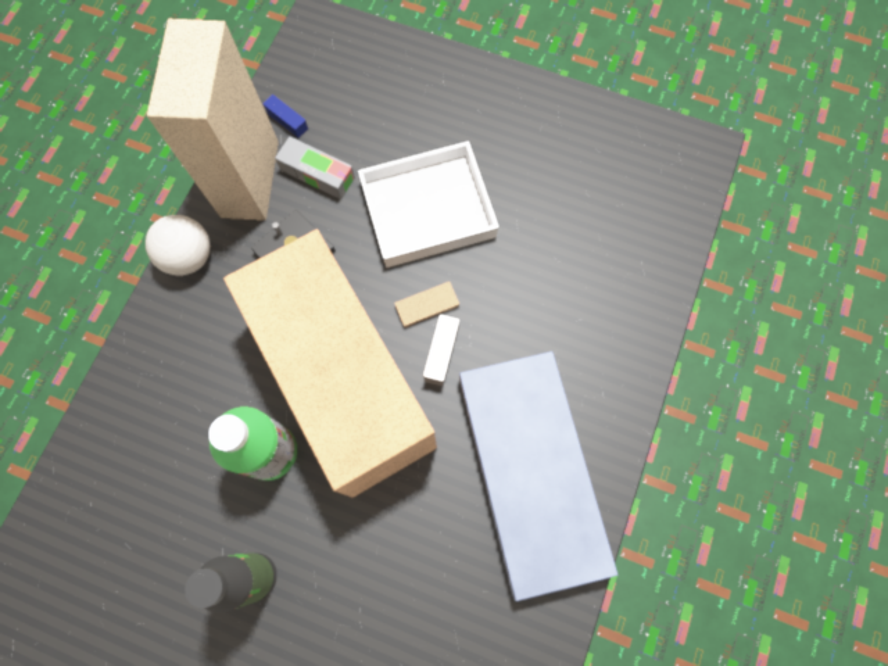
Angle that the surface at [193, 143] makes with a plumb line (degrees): 0 degrees
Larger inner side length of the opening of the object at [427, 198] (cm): 12.7 centimeters
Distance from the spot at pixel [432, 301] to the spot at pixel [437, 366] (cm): 8.2 centimeters
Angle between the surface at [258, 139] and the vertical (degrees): 0 degrees
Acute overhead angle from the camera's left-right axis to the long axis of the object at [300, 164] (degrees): 28 degrees
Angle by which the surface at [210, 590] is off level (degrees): 0 degrees
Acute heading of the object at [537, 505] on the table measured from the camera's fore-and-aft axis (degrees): 11 degrees
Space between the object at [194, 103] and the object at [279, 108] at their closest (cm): 1.9 centimeters
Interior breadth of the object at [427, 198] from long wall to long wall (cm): 10.8 centimeters
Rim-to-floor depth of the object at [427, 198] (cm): 2.3 centimeters
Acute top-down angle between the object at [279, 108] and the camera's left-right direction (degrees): 41 degrees
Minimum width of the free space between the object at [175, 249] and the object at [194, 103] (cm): 2.6 centimeters
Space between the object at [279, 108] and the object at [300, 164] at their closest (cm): 1.5 centimeters
